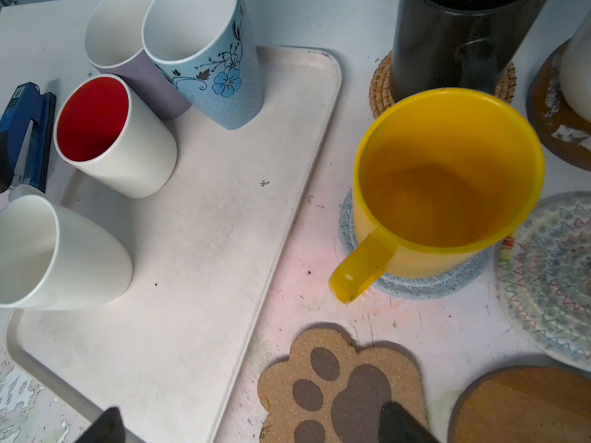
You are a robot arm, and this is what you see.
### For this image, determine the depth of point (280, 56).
33.5 cm.

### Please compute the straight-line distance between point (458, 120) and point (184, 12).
22.7 cm.

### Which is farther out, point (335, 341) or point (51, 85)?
Point (51, 85).

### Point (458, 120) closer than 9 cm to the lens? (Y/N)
N.

